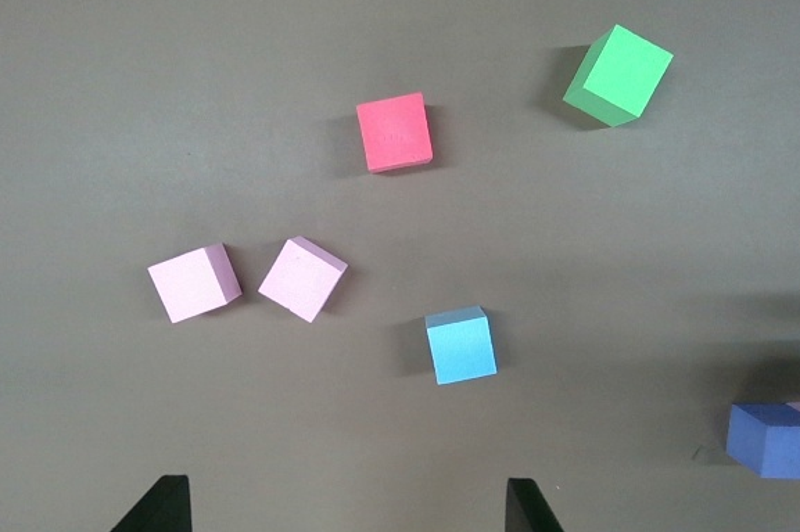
1. With x increasing rightward in the image, would sorting the list [the purple block located at <197, 283>, the blue block located at <458, 334>] by ascending x leave it unchanged?
yes
2. If the blue block located at <458, 334> were shoved straight away from the purple block located at <197, 283>, which way would it slide in the camera's view, right or left?
right
